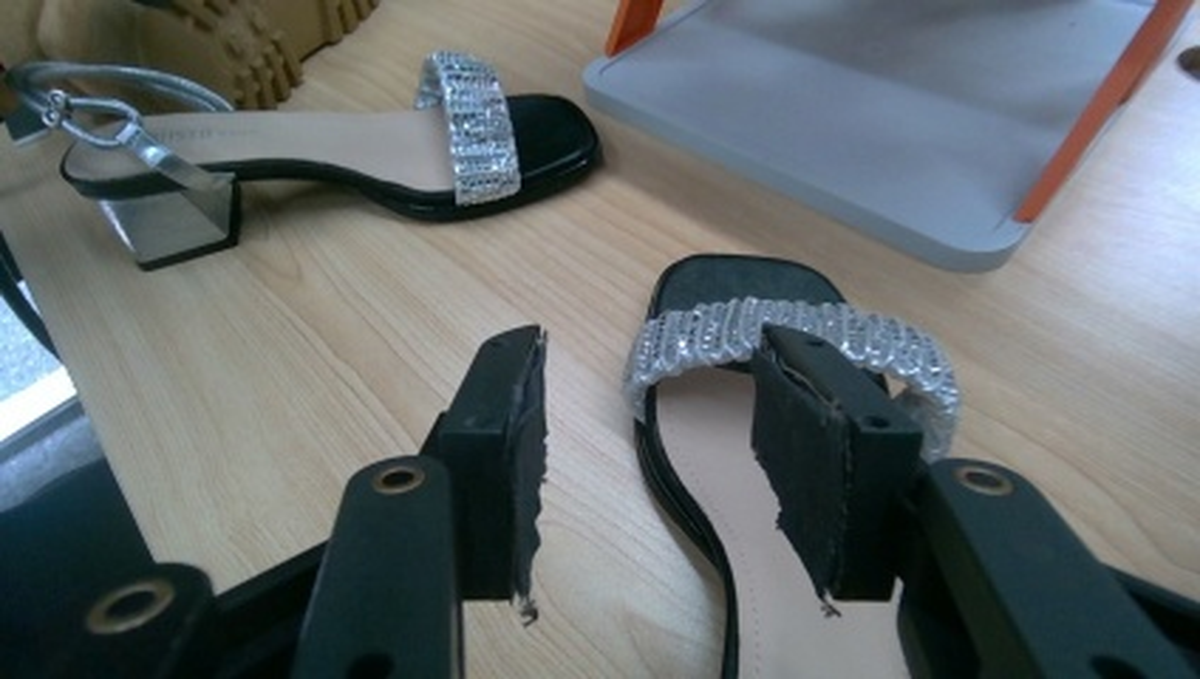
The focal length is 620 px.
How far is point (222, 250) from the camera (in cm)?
30.5
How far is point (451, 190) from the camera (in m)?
0.293
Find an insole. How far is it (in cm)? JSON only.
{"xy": [796, 643], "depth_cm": 16.2}
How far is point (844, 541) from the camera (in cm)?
7.6
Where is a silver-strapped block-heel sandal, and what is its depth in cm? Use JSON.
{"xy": [159, 165], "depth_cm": 25.1}
